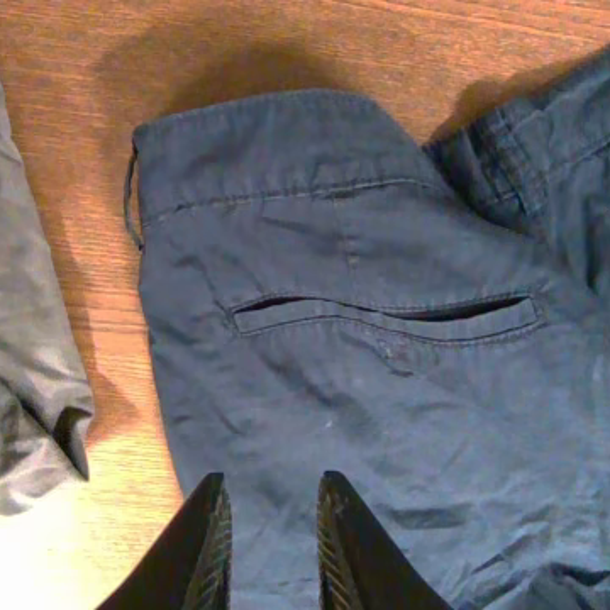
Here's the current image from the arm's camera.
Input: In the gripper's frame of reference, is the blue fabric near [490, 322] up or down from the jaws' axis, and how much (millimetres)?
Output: 32 millimetres down
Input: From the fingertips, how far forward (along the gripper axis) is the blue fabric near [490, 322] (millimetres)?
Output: 128 millimetres
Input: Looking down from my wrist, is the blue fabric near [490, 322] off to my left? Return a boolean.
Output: false
